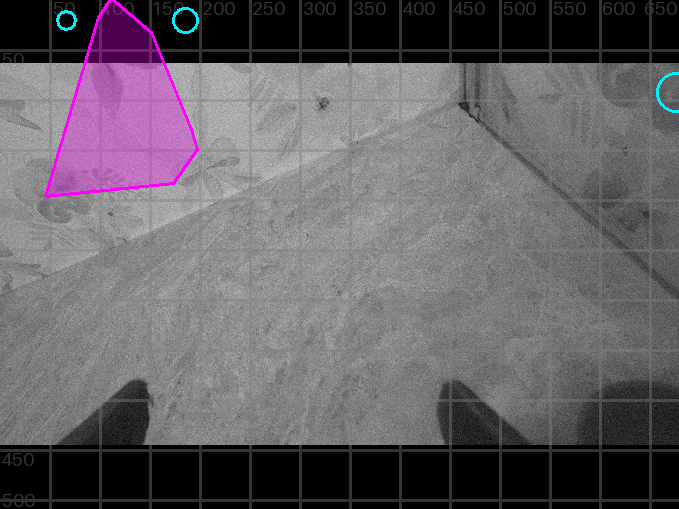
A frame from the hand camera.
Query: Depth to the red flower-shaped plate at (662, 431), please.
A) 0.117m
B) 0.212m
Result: B
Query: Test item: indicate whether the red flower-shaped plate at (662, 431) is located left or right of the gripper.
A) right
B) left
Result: A
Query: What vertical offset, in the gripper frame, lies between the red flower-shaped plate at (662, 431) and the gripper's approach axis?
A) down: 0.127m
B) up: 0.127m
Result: A
